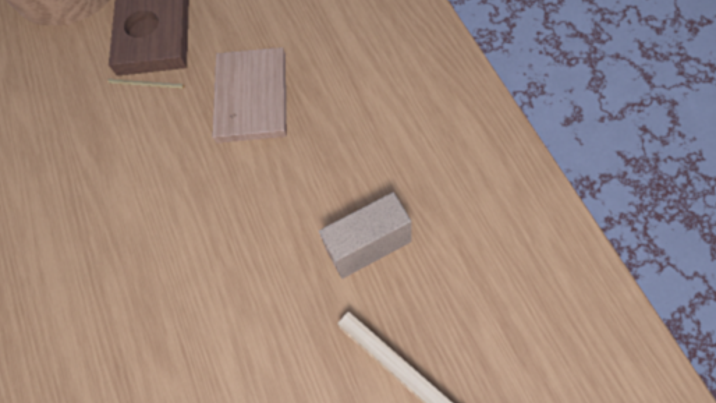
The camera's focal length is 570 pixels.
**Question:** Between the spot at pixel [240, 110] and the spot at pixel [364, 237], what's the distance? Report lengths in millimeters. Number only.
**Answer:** 164

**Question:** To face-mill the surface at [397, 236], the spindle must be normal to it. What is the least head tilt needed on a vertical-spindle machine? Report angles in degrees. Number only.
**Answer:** 89

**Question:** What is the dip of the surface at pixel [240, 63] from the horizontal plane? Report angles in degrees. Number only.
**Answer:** 0

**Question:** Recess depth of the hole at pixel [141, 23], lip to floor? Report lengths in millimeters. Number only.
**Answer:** 11

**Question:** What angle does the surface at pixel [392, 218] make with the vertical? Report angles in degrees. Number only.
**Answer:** 90

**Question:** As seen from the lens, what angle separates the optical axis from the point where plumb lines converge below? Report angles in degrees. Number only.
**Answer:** 25

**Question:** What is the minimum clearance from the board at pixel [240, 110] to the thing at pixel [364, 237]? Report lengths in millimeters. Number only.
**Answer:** 103

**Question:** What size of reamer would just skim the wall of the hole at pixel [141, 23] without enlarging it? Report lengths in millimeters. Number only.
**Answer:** 30

